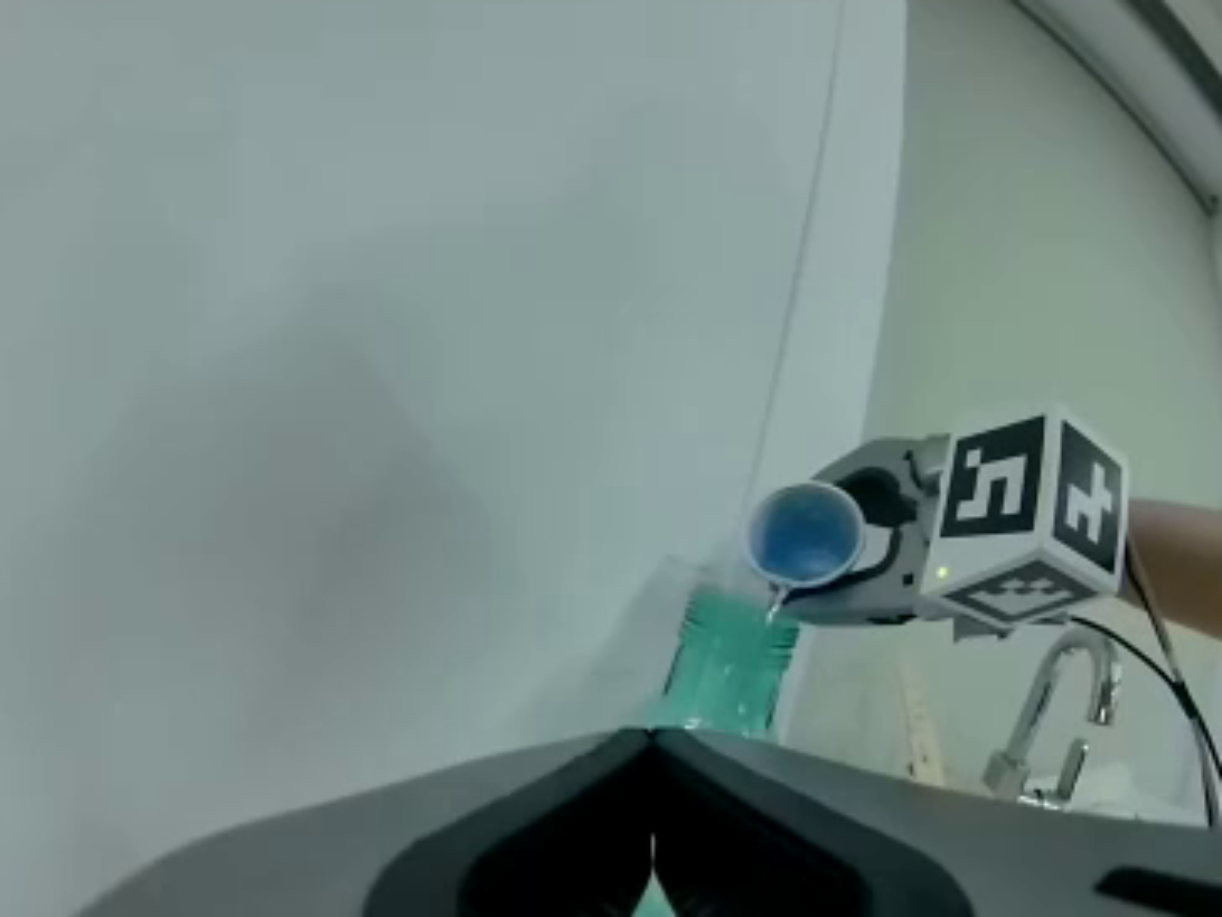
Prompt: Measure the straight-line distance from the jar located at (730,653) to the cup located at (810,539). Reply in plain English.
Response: Between the jar and the cup, the distance is 103 mm.

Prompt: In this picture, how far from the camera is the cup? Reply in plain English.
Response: The cup appears at a camera distance of 316 mm.

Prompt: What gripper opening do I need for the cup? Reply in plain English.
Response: The width across the cup works out to 74 mm.

